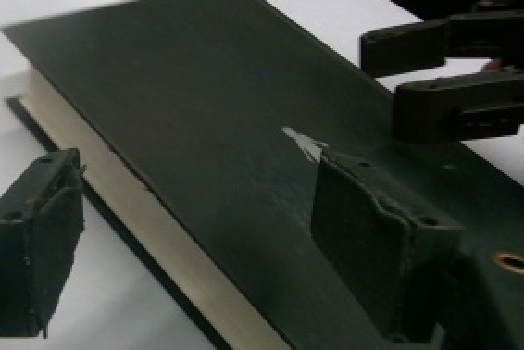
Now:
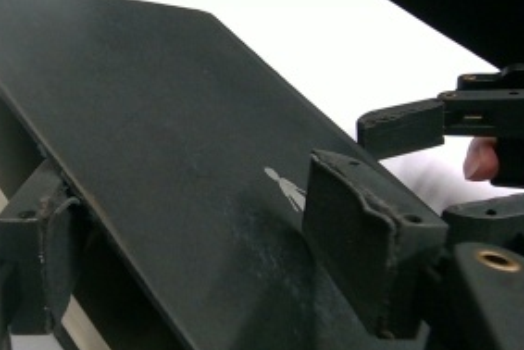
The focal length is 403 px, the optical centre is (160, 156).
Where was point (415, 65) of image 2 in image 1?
hidden
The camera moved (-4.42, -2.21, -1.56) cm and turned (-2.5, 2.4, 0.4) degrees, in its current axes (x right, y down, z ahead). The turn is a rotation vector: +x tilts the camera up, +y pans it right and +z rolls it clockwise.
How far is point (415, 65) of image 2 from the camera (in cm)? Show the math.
In image 1: hidden, so can't triangulate
Depth by eye ≈ 33.9 cm
